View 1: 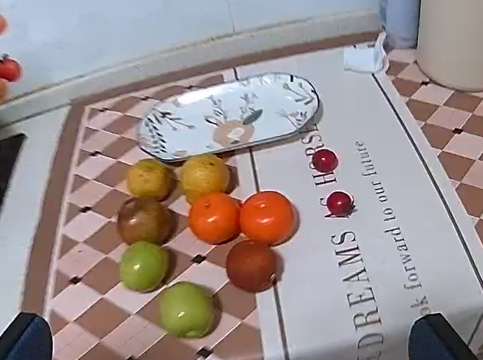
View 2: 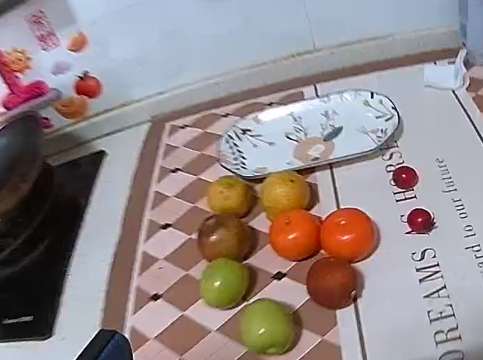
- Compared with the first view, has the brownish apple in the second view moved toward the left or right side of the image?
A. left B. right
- B
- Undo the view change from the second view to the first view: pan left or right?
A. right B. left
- B
